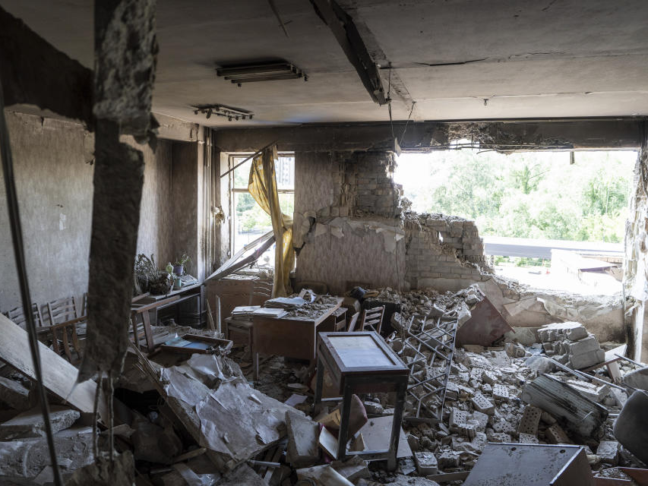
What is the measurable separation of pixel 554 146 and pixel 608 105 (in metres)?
1.04

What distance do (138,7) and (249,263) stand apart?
652 cm

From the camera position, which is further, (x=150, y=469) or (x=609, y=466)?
(x=609, y=466)

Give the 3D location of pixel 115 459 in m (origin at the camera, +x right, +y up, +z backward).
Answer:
(-0.67, -0.69, -1.42)

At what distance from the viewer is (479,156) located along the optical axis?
19742 millimetres

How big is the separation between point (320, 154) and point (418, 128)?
64.5 inches

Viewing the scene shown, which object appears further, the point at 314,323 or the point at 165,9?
the point at 314,323

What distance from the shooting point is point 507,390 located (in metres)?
5.20

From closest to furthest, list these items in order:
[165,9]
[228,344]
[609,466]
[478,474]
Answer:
1. [165,9]
2. [478,474]
3. [609,466]
4. [228,344]

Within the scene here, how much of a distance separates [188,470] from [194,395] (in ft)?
1.83

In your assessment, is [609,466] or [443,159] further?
[443,159]

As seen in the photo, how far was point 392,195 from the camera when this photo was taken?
7.23m

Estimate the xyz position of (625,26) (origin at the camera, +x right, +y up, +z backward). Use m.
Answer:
(2.00, 1.44, -2.97)

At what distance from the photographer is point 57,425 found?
288cm

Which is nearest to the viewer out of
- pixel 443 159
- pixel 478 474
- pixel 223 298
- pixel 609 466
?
pixel 478 474

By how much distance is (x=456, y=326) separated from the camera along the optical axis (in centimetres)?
574

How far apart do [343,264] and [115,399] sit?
451cm

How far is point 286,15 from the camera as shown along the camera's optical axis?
2.81 metres

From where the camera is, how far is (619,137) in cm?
638

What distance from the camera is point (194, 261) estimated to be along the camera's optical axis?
25.7 feet

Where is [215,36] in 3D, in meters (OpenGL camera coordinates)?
(-0.79, 1.50, -3.22)

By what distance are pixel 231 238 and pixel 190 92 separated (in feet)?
12.7

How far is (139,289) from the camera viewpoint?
684cm
